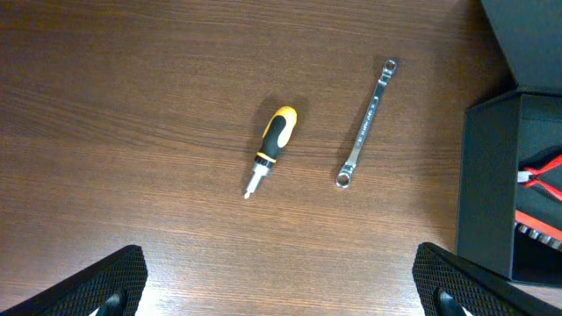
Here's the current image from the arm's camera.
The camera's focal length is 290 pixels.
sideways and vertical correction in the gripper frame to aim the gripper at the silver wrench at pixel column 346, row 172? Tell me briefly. You'd move 78 mm right and 94 mm down.
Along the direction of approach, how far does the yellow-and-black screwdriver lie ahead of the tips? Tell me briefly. Roughly 235 mm.
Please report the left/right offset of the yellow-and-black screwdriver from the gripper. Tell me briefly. Maybe 4 mm left.
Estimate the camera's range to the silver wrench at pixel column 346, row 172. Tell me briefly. That's 342 mm.
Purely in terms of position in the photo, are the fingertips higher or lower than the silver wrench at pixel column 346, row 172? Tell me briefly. In the photo, the fingertips appear lower than the silver wrench at pixel column 346, row 172.
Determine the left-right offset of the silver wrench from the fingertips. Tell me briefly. Estimate: 78 mm right.
